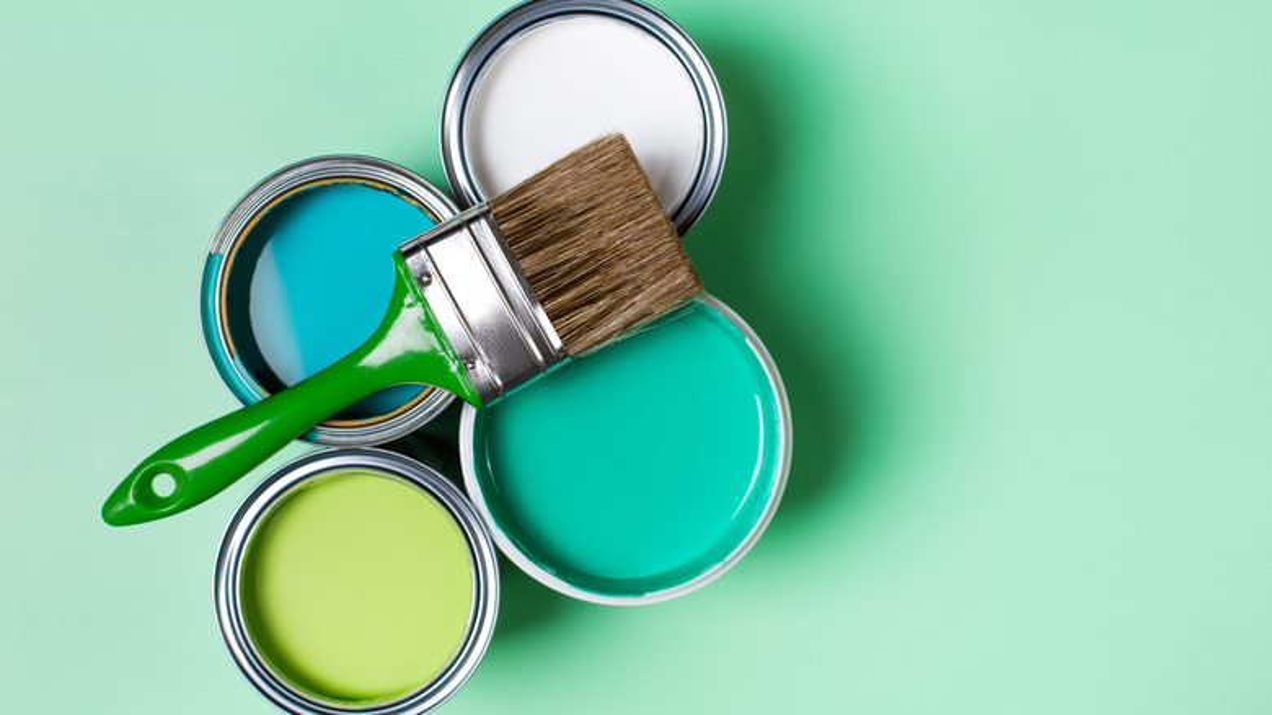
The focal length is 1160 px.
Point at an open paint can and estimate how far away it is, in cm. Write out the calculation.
Pixel: (636, 461)
Edges: (493, 532), (783, 389)
Span in the image = √((783 - 493)² + (532 - 389)²) = 323 px
Physical span ≈ 12.5 cm
Depth = focal length · physical span / span in the image = 1160 · 12.5 / 323 = 44.9 cm
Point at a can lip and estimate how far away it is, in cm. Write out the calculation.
Pixel: (695, 580)
Edges: (496, 544), (790, 430)
Span in the image = √((790 - 496)² + (544 - 430)²) = 315 px
Physical span ≈ 11.9 cm
Depth = focal length · physical span / span in the image = 1160 · 11.9 / 315 = 43.8 cm
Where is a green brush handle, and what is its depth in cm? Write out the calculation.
Pixel: (294, 410)
Edges: (105, 518), (441, 332)
Span in the image = √((441 - 105)² + (518 - 332)²) = 384 px
Physical span ≈ 13.2 cm
Depth = focal length · physical span / span in the image = 1160 · 13.2 / 384 = 39.9 cm
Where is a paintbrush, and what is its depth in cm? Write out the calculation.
Pixel: (463, 317)
Edges: (101, 513), (659, 209)
Span in the image = √((659 - 101)² + (513 - 209)²) = 635 px
Physical span ≈ 22.2 cm
Depth = focal length · physical span / span in the image = 1160 · 22.2 / 635 = 40.6 cm
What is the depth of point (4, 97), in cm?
50.8
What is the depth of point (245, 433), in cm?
39.5
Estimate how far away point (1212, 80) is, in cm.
52.7
